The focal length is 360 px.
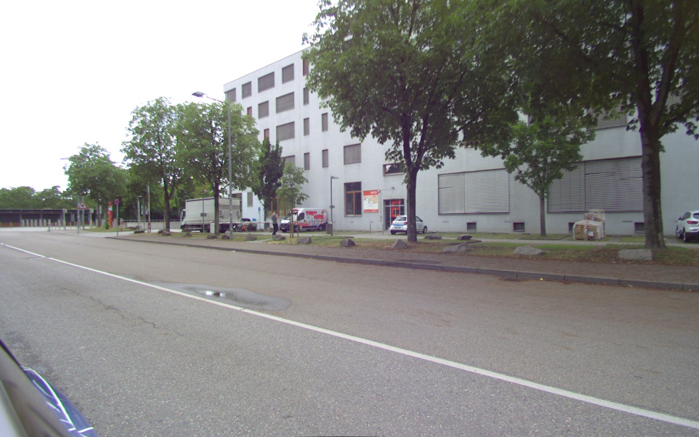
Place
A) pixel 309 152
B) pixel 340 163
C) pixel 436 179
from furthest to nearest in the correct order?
pixel 309 152, pixel 340 163, pixel 436 179

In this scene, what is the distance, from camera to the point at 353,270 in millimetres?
10424

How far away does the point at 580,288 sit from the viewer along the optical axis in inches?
290

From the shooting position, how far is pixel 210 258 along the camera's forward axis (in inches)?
577

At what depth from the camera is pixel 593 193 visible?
24293 mm

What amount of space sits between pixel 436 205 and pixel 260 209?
70.9 ft

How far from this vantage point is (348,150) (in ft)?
124

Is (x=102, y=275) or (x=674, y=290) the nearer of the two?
(x=674, y=290)

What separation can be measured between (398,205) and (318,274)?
2861cm

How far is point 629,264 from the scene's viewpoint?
9270mm

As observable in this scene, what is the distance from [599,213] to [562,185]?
3.86m

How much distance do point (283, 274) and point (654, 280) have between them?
27.3 ft

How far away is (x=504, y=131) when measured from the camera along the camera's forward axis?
13251 mm

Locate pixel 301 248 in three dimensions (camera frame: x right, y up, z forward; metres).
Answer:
(-1.94, -1.38, 16.51)

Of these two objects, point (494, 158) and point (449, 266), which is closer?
point (449, 266)

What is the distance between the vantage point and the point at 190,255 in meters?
16.1

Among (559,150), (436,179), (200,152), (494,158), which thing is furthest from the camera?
(436,179)

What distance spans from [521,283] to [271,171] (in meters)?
34.7

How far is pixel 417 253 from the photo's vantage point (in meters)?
13.3

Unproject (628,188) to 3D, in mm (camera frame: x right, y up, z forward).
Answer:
(18118, 1813, 23150)

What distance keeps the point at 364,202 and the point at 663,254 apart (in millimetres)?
27608

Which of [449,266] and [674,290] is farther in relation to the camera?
[449,266]

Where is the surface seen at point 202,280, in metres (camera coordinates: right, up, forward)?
(-3.57, -1.56, 9.19)
